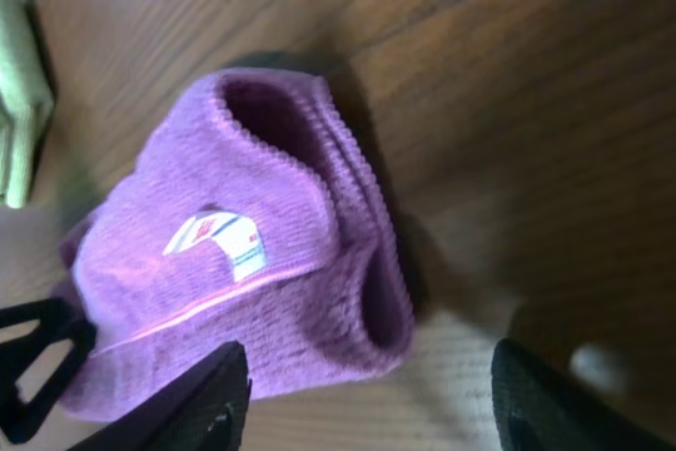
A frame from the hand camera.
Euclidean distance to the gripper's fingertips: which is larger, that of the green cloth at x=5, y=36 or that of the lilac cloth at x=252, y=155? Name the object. the green cloth
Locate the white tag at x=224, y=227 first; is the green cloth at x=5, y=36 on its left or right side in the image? left
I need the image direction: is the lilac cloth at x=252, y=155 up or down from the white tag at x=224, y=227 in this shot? up
